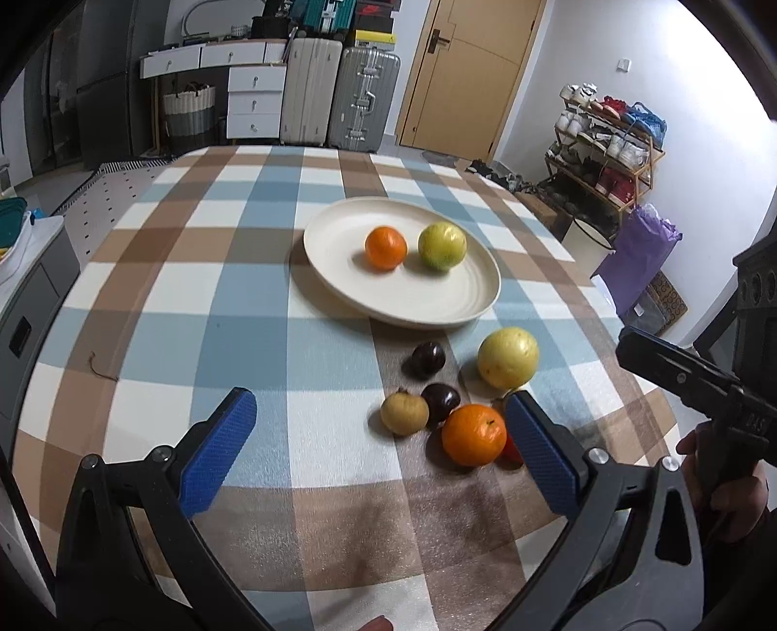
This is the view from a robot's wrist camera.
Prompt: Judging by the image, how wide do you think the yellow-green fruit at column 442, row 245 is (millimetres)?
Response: Approximately 58 millimetres.

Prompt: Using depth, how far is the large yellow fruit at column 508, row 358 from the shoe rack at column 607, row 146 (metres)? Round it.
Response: That's roughly 1.89 metres.

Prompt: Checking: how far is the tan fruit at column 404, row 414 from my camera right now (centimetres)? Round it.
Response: 20 centimetres.

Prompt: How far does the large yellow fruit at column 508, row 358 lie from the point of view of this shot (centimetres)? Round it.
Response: Approximately 23 centimetres.

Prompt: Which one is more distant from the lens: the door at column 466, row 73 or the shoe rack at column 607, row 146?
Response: The door is farther.

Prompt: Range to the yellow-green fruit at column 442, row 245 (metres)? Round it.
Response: Close to 0.33 metres.

